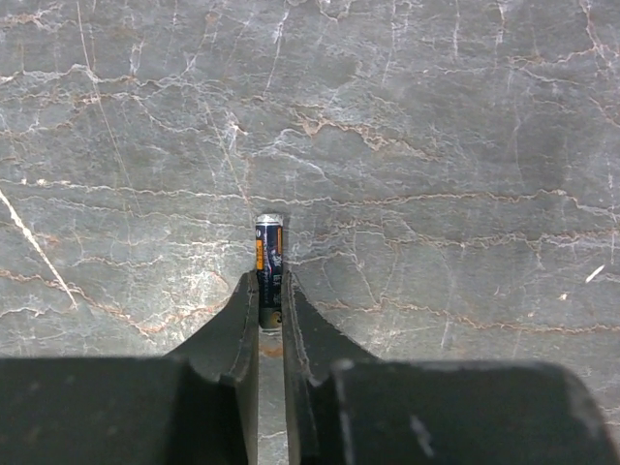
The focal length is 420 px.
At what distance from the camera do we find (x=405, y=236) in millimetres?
154

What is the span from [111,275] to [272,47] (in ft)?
0.342

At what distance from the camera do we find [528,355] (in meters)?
0.155

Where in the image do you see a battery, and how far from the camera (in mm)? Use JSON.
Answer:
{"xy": [268, 249], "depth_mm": 145}

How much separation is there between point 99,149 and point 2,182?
4.1 centimetres

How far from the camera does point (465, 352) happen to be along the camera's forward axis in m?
0.155

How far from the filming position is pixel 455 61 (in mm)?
152

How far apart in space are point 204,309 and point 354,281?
0.184 ft

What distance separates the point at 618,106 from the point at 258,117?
125 millimetres

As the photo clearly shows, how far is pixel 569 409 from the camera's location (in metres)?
0.033

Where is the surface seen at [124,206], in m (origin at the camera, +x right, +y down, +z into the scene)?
(-0.070, -0.010, 0.153)

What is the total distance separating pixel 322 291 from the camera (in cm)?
15.4

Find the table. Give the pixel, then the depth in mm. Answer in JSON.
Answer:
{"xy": [468, 145], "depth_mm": 153}

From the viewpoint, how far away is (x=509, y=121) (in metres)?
0.153

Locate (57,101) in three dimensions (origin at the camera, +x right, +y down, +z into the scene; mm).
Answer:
(-97, -50, 152)

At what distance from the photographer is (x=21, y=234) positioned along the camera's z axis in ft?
0.503

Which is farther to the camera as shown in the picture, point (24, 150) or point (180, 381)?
point (24, 150)

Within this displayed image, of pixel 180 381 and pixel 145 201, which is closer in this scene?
pixel 180 381

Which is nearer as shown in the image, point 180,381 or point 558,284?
point 180,381
